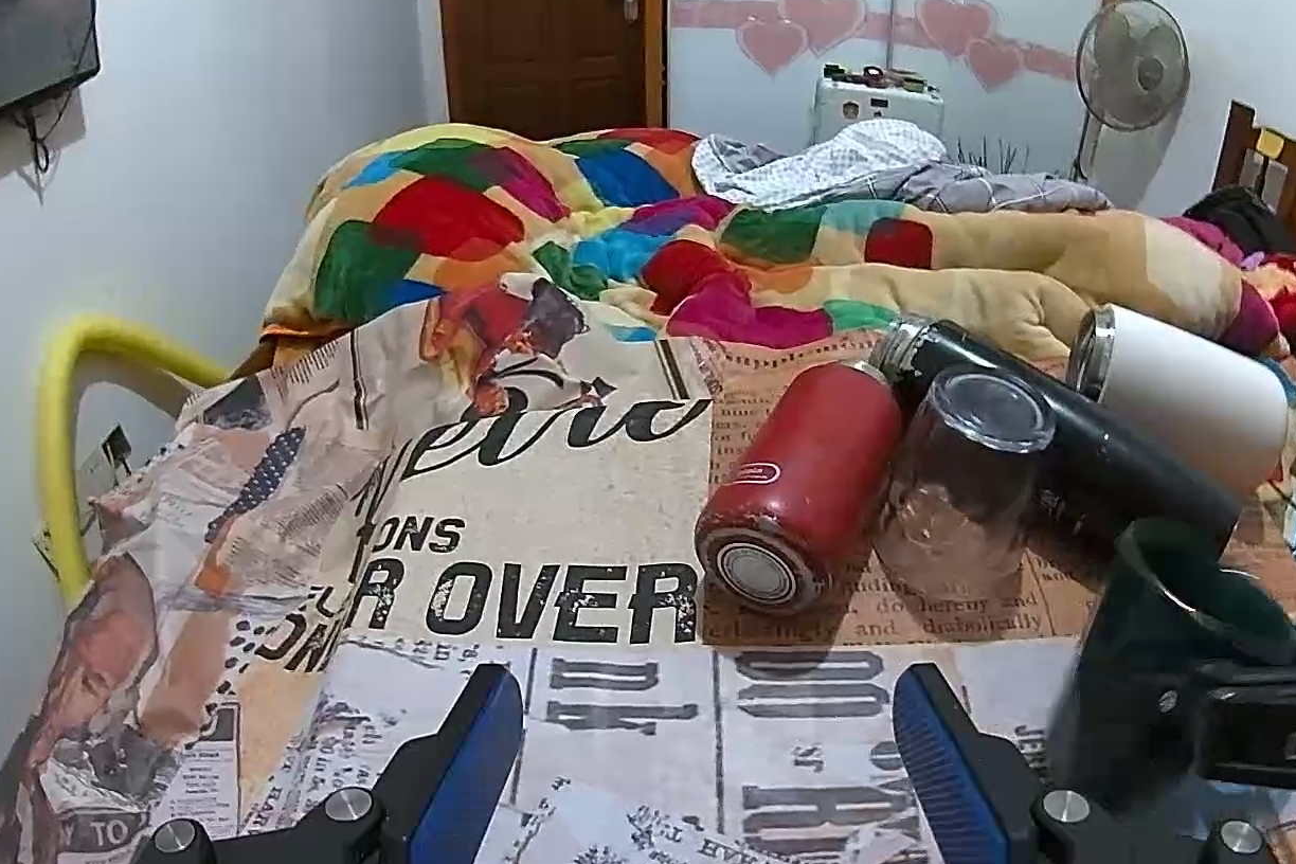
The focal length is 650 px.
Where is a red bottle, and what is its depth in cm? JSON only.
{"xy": [780, 526], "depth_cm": 22.9}
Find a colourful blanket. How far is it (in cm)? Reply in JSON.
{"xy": [527, 239], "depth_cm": 69.5}
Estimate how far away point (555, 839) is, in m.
0.202
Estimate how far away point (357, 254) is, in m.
0.618
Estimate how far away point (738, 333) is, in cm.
59.2
